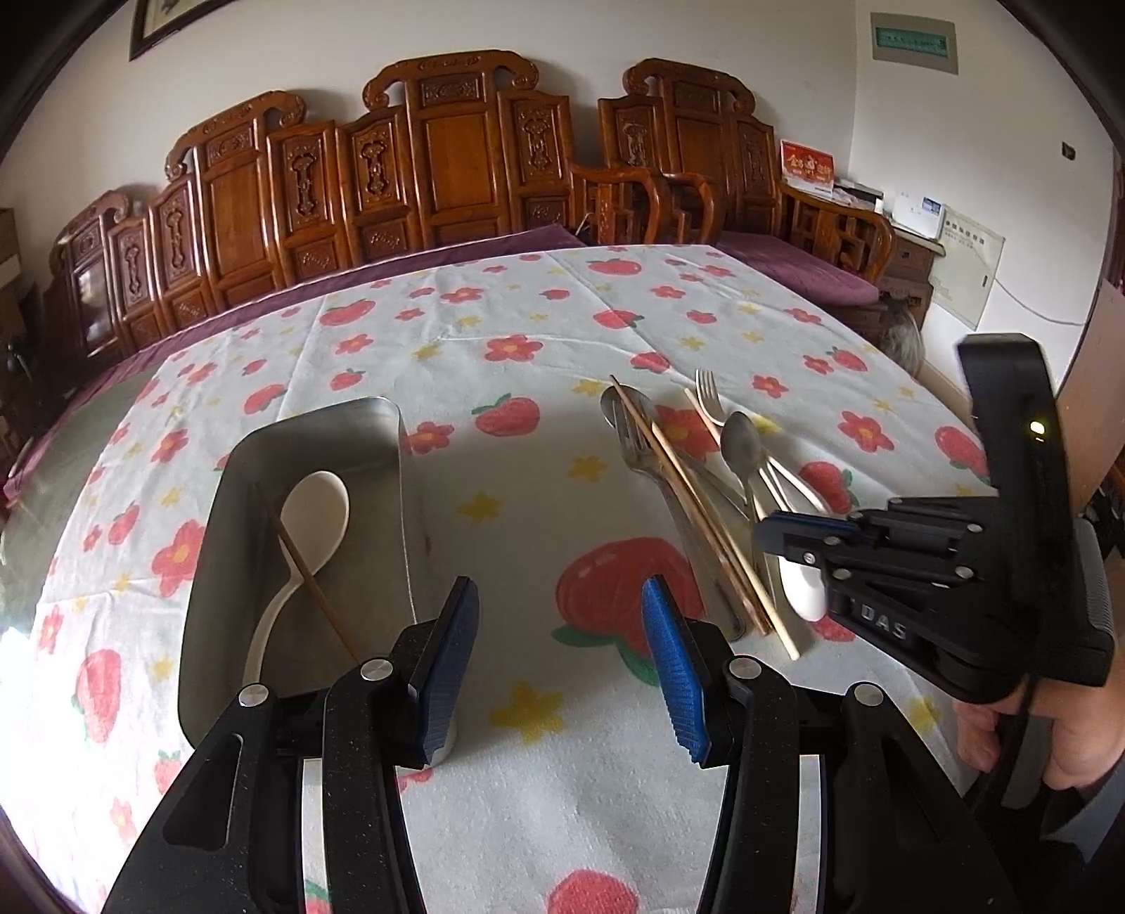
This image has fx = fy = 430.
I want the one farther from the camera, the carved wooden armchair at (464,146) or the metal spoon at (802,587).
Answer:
carved wooden armchair
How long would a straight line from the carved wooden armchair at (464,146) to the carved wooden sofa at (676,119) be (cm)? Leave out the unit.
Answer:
69.9
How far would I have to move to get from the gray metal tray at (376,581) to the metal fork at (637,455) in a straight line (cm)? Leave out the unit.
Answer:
18.1
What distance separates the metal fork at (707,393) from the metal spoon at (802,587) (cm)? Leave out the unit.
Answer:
17.3
